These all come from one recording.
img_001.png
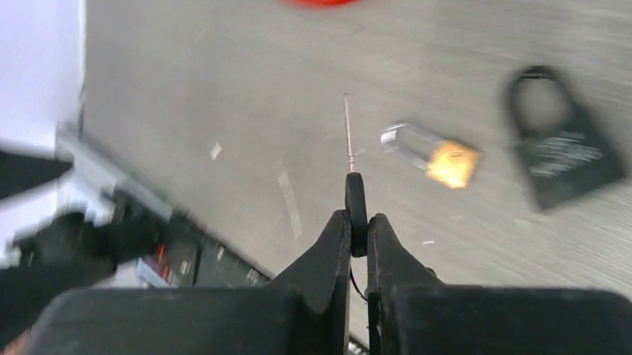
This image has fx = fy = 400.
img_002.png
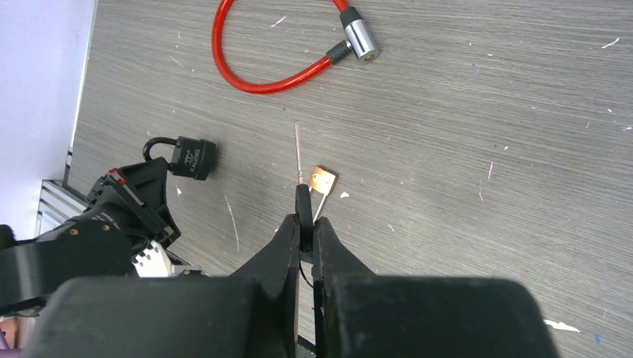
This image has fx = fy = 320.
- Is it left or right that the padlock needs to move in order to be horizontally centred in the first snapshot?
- Left.
